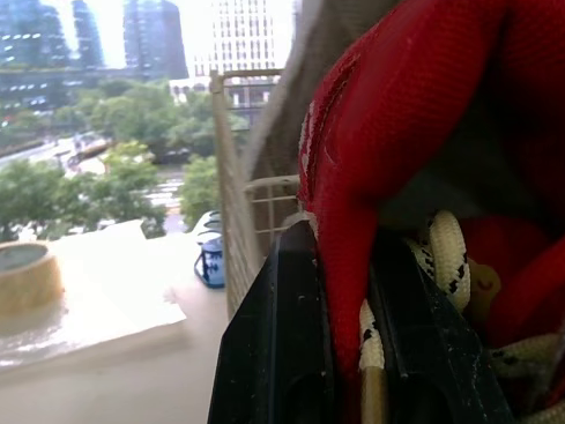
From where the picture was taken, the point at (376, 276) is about 0.067 m away.
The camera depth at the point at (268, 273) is 0.069 m.
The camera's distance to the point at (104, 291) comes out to 0.481 m.
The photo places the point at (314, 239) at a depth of 0.074 m.
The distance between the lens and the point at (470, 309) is 0.075 m.
